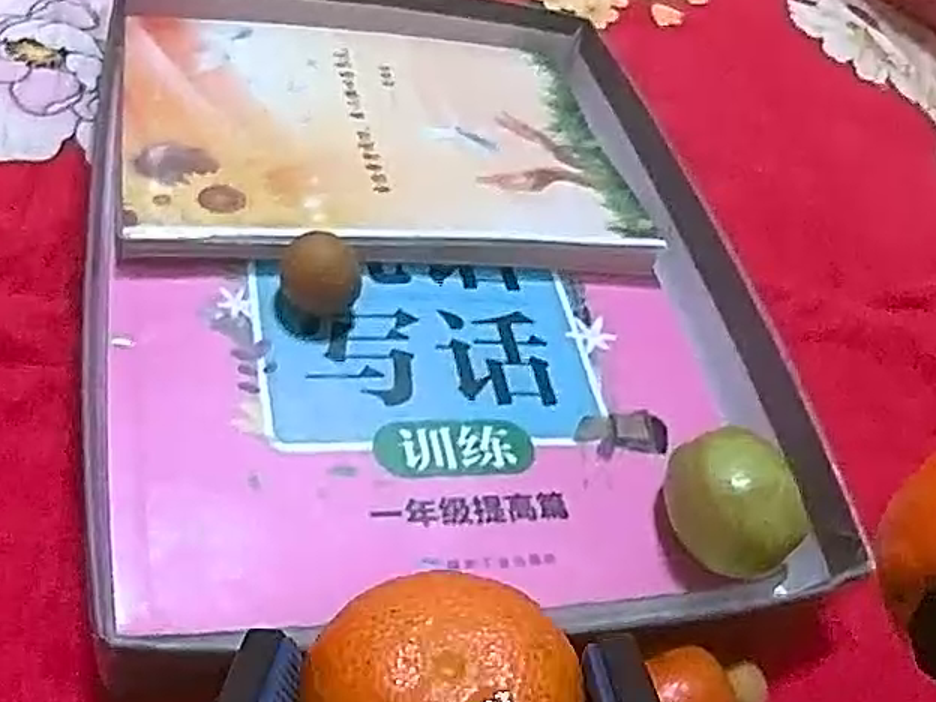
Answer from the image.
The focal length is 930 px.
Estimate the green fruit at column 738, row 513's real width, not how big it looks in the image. 3.9 centimetres
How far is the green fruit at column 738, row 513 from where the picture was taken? 25.8 centimetres
